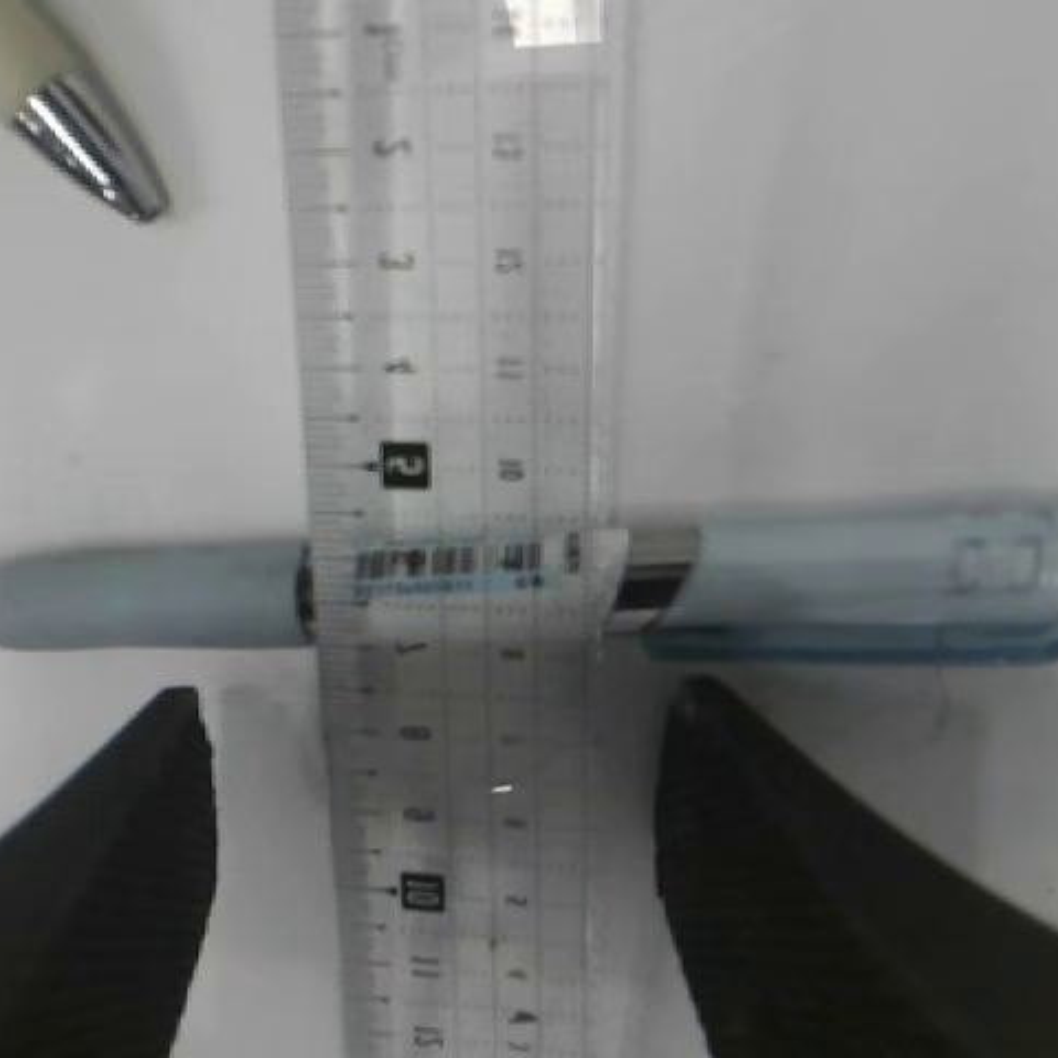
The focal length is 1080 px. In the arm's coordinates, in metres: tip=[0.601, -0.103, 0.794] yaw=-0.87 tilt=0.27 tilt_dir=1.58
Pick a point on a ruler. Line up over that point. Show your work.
Ruler: pixel (470, 935)
Spot straight below the gripper: (432, 713)
Error right in the picture ≈ 0.004 m
Error up in the picture ≈ -0.027 m
Picture right, in the arm's axes = (cos(yaw), sin(yaw)) = (cos(-0.87), sin(-0.87)) = (0.645, -0.764)
Picture up, in the arm's axes = (-sin(yaw), cos(yaw)) = (0.764, 0.645)
Move = error right × picture right + error up × picture up = 0.004 × (0.645, -0.764) + (-0.027) × (0.764, 0.645) = (-0.018, -0.020) m
Goal = tip + move = (0.601, -0.103) + (-0.018, -0.020) = (0.583, -0.123) m
Length of the move = √((-0.018)² + (-0.020)²) = 0.027 m
Lined up before moving (within 0.02 m)? 0.027 ≥ 0.02, so no
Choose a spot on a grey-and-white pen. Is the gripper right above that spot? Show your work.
Grey-and-white pen: pixel (9, 56)
Spot straight below the gripper: (432, 713)
Error right in the picture ≈ -0.046 m
Error up in the picture ≈ 0.070 m
Picture right, in the arm's axes = (cos(yaw), sin(yaw)) = (cos(-0.87), sin(-0.87)) = (0.645, -0.764)
Picture up, in the arm's axes = (-sin(yaw), cos(yaw)) = (0.764, 0.645)
Move = error right × picture right + error up × picture up = -0.046 × (0.645, -0.764) + 0.070 × (0.764, 0.645) = (0.024, 0.080) m
Goal = tip + move = (0.601, -0.103) + (0.024, 0.080) = (0.625, -0.023) m
Length of the move = √(0.024² + 0.080²) = 0.084 m
Lined up (within 0.02 m)? 0.084 ≥ 0.02, so no
